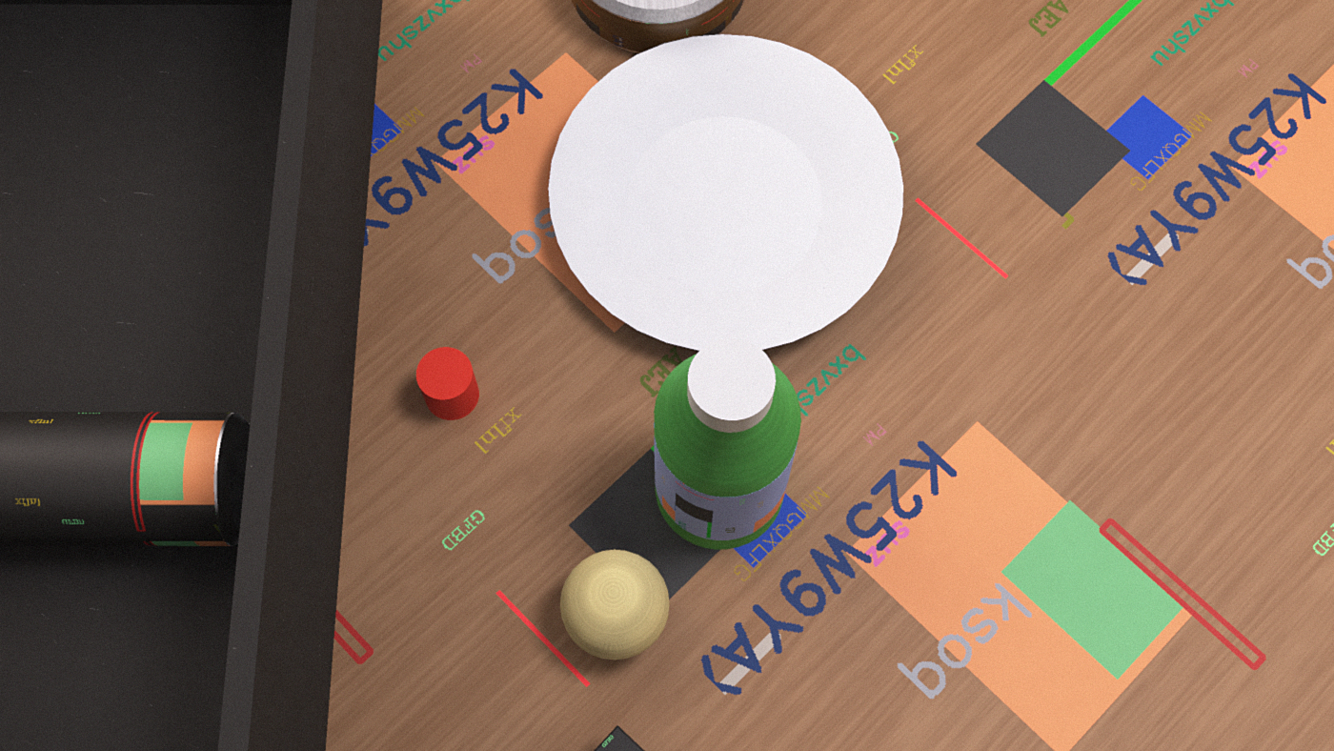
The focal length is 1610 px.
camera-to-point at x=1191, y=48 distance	74.6 cm
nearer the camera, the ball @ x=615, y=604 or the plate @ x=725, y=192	the ball
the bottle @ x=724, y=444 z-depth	56.5 cm
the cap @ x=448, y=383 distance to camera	65.9 cm
